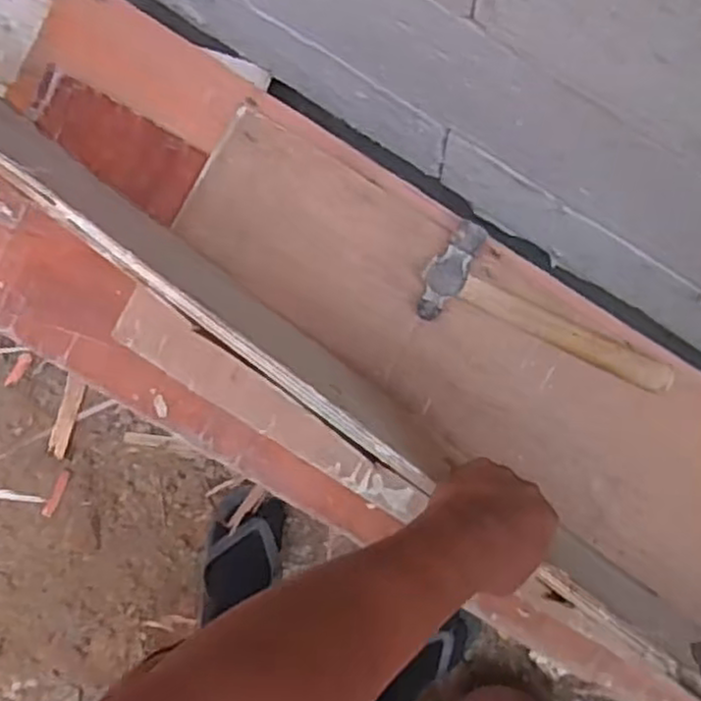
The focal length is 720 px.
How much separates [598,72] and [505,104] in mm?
118

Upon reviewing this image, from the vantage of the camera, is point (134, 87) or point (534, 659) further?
point (534, 659)

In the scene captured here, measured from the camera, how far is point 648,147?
430 mm

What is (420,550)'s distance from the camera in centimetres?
38.5

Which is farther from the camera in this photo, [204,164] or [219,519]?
[219,519]

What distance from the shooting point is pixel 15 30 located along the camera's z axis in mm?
915

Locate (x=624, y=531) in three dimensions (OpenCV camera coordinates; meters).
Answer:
(0.314, 0.207, 0.794)

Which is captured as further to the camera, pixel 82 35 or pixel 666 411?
pixel 82 35

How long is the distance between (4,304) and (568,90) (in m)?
0.739

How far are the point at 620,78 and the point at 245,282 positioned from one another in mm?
540

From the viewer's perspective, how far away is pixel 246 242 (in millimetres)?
840

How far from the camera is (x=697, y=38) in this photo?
12.09 inches

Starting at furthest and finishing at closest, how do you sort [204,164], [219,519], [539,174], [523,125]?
[219,519]
[204,164]
[539,174]
[523,125]

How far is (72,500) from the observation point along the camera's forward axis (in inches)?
45.68

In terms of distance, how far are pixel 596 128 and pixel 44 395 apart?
0.965 m

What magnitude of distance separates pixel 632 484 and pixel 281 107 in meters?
0.590

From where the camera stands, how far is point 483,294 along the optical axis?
788 mm

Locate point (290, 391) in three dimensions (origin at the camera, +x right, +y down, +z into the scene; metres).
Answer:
(-0.042, 0.030, 0.520)

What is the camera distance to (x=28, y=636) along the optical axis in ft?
3.996

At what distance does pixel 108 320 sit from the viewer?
0.887 meters

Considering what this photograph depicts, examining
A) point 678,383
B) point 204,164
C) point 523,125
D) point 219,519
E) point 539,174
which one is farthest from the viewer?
point 219,519

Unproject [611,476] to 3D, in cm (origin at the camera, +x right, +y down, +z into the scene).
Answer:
(30.0, 14.5, 80.3)

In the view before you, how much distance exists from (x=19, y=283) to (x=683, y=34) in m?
0.810
